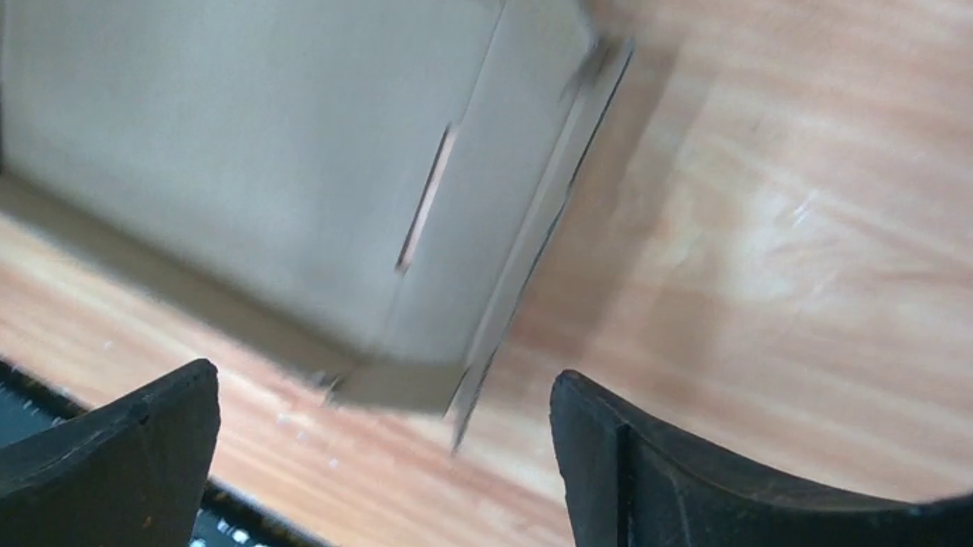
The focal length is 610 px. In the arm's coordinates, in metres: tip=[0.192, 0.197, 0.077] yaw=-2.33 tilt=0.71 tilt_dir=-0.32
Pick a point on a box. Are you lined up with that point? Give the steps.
Box: pixel (291, 137)
Going straight down, the gripper lands at: (456, 310)
Offset right in the image: about -0.060 m
Offset up in the image: about 0.059 m
Image right, in the arm's axes = (cos(yaw), sin(yaw)) = (cos(-2.33), sin(-2.33)) = (-0.688, -0.725)
Image up, in the arm's axes = (-sin(yaw), cos(yaw)) = (0.725, -0.688)
Move = offset right * image right + offset up * image up = -0.060 * (-0.688, -0.725) + 0.059 * (0.725, -0.688) = (0.084, 0.003) m
New position = tip + move = (0.192, 0.197) + (0.084, 0.003) = (0.276, 0.200) m
Length of the move = sqrt(0.084^2 + 0.003^2) = 0.084 m
Lined up (within 0.02 m)? 0.084 >= 0.02, so no
